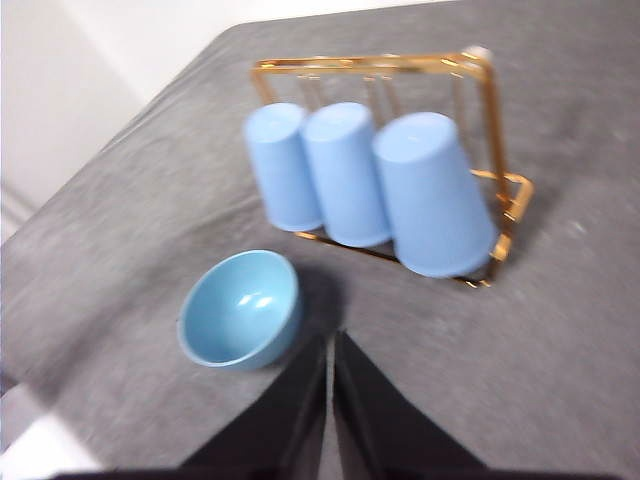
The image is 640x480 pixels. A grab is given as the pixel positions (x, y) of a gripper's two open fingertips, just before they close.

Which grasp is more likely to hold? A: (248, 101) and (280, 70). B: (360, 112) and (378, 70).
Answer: B

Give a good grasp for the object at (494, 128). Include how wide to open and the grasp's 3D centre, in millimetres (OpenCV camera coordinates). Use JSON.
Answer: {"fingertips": [[346, 104], [365, 79]], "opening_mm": 33, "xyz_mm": [24, -124, 381]}

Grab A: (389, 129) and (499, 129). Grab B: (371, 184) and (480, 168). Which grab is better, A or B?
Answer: B

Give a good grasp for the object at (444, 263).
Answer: [[371, 198], [485, 159]]

